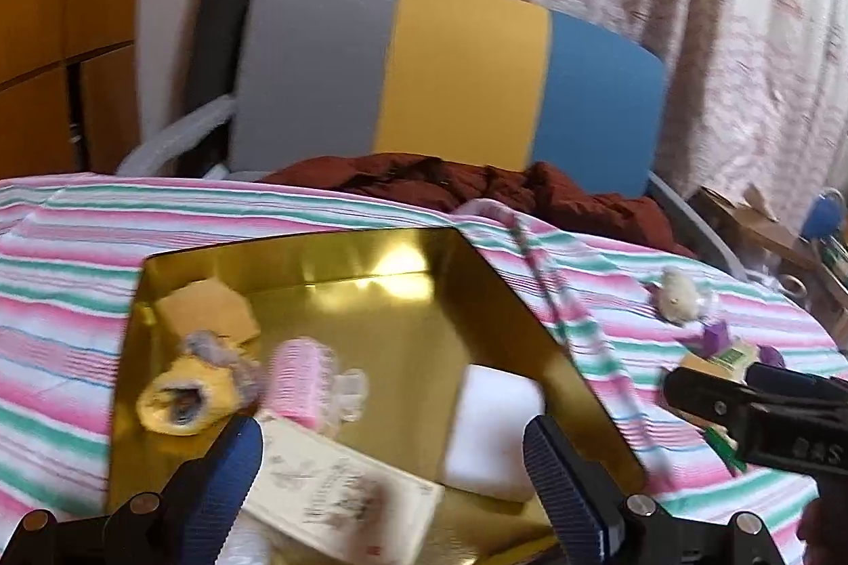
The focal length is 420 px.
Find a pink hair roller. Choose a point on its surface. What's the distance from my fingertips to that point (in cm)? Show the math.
Where the fingertips would meet: at (391, 413), depth ~ 13.1 cm
Pink hair roller: at (301, 380), depth ~ 24.1 cm
Ahead = object depth - fingertip depth = 24.1 - 13.1 = 11.0 cm
Right of the fingertips ~ -5.4 cm
Down from the fingertips ~ 1.0 cm
Straight-line distance = sqrt(ahead**2 + right**2 + down**2) = sqrt(11.0**2 + (-5.4)**2 + 1.0**2) = 12.3 cm
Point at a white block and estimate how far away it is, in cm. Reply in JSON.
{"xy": [494, 427], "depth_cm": 23.9}
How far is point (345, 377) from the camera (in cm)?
26.1
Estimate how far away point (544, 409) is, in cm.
27.5
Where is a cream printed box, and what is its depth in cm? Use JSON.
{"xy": [348, 502], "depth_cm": 16.2}
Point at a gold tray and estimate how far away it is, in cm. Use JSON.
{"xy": [334, 258], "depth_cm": 35.7}
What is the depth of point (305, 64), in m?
0.874
